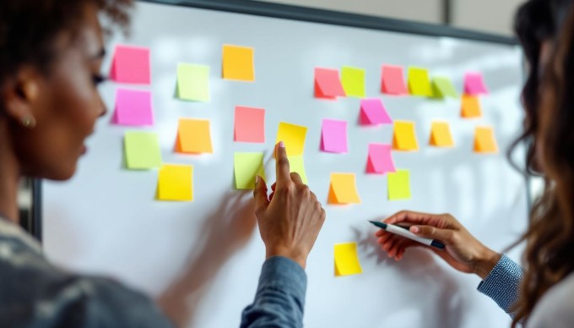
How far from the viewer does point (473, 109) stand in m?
1.24

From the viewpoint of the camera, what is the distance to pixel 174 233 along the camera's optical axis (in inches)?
35.2

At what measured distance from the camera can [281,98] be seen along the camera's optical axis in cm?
100

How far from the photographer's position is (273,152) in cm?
98

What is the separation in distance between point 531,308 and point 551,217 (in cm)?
14

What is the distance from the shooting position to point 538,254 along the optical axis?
0.75m

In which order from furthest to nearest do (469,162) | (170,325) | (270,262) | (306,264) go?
(469,162), (306,264), (270,262), (170,325)

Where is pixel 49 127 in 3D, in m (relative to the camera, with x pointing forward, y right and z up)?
(0.61, -0.27, 0.04)

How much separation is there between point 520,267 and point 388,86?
0.46 metres

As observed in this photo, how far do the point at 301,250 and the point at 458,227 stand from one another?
16.2 inches

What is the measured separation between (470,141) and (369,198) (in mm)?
318

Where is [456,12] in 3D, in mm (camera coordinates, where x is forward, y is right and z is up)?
(1378, 434, 389)

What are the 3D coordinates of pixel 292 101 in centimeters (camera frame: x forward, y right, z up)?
(101, 1, 12)

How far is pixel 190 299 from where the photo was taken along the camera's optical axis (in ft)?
2.95

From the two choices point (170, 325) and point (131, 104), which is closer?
point (170, 325)

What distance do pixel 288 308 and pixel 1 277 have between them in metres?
0.40

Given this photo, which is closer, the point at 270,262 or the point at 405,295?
the point at 270,262

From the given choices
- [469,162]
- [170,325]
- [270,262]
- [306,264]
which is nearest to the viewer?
[170,325]

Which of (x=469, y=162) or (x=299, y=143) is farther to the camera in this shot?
(x=469, y=162)

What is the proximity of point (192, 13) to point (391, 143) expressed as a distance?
475mm

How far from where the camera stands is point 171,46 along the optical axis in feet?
2.98

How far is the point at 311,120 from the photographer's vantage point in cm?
103

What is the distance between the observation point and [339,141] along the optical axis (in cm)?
105
